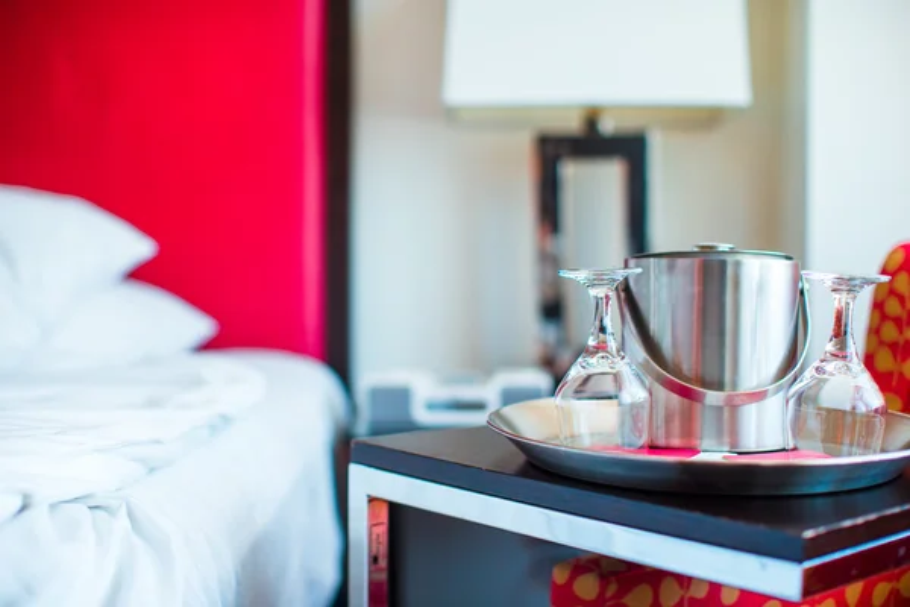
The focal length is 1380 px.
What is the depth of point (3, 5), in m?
2.775
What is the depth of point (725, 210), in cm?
294.2
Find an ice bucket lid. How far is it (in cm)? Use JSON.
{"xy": [715, 254], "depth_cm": 128.9}
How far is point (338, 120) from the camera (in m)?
2.905
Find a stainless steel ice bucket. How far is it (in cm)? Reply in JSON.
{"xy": [716, 343], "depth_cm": 127.7}
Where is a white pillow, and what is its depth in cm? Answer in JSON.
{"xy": [123, 330], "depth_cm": 223.5}
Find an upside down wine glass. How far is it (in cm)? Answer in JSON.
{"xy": [837, 386], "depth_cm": 132.3}
